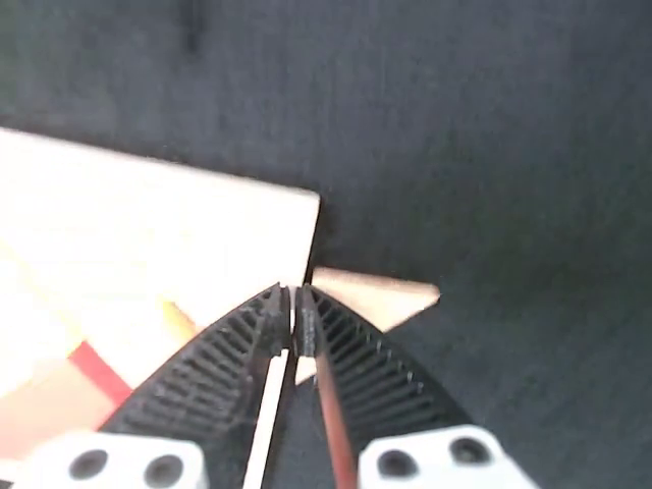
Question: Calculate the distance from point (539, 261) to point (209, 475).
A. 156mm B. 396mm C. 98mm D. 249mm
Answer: C. 98mm

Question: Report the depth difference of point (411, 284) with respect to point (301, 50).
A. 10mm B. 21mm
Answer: B. 21mm

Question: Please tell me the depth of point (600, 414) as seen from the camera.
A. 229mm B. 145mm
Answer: B. 145mm

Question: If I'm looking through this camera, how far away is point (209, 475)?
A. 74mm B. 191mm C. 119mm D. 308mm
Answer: A. 74mm

